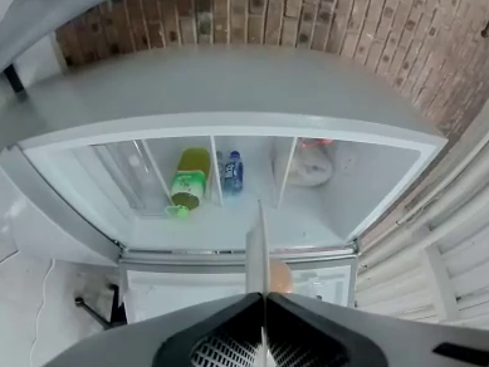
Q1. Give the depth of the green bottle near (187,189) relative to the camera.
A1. 57.2cm

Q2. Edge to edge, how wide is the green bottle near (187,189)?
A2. 11.1cm

